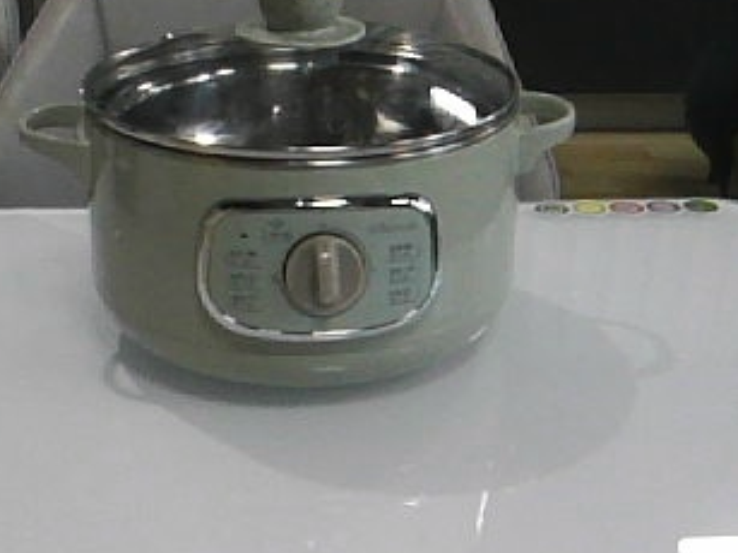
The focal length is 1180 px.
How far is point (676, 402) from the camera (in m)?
0.651
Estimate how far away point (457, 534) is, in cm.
54.2
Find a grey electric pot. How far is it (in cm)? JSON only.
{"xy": [301, 176], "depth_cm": 56.3}
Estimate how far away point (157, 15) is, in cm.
98.3
